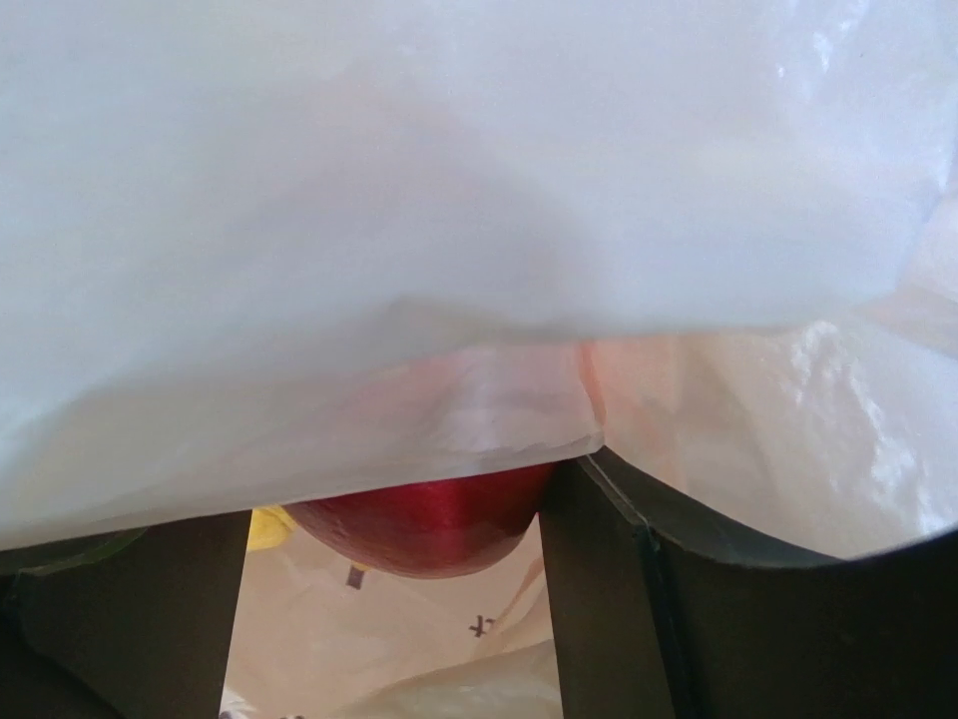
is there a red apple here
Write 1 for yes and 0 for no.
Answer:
1
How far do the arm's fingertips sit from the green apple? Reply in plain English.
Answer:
The camera can't see the green apple from here.
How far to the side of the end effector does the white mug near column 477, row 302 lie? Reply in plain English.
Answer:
I can't spot any white mug.
